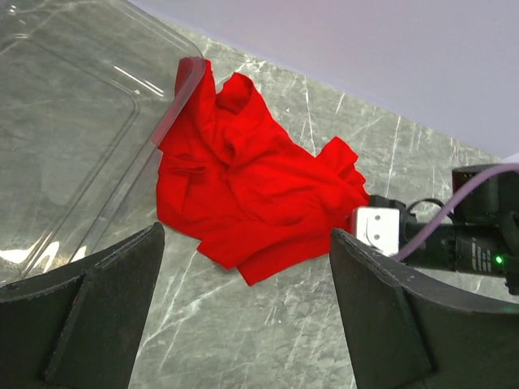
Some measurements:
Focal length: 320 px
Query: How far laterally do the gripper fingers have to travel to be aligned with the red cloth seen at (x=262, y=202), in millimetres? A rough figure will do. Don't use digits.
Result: right nine millimetres
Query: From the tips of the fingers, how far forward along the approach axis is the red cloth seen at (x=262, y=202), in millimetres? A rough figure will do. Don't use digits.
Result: two hundred two millimetres
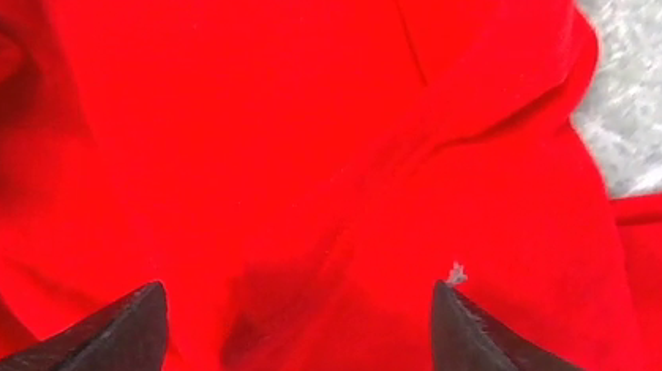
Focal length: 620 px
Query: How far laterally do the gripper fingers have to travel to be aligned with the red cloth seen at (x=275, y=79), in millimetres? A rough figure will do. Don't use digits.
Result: left seven millimetres
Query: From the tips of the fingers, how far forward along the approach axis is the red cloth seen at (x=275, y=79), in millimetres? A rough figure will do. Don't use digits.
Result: fifty-eight millimetres
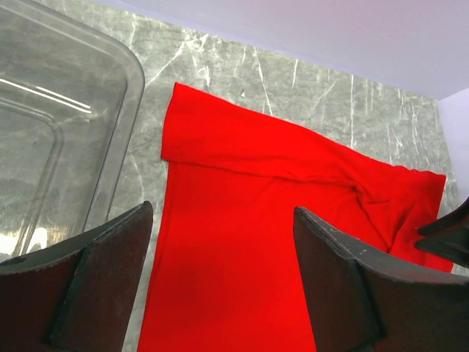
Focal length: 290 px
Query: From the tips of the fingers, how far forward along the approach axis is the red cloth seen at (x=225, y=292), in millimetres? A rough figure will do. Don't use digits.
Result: thirty-five millimetres
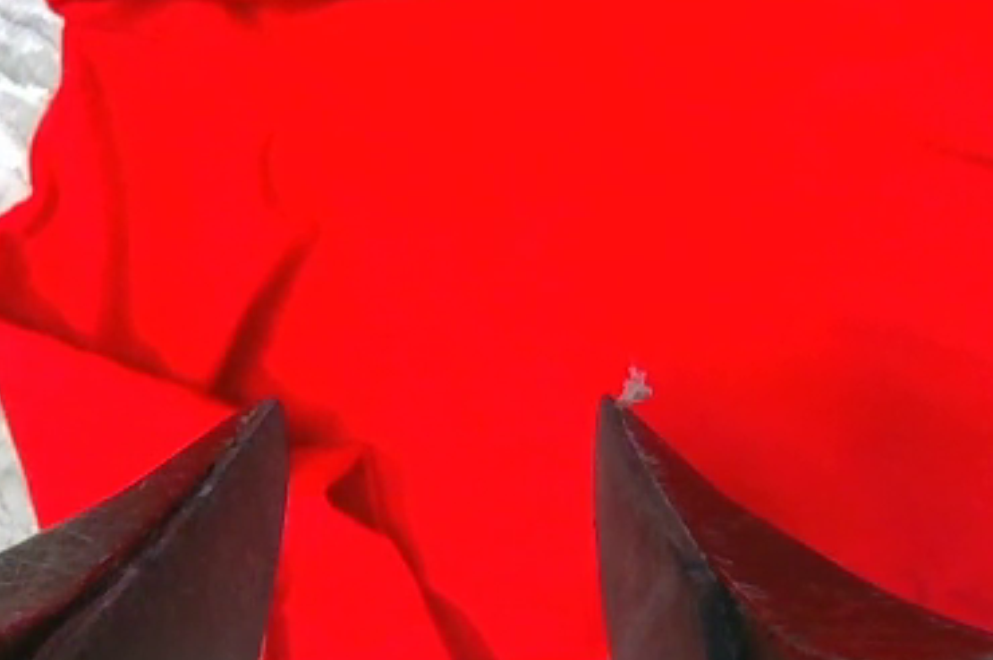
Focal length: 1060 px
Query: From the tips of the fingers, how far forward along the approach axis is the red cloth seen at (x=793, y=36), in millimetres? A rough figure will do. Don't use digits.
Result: eighty-five millimetres
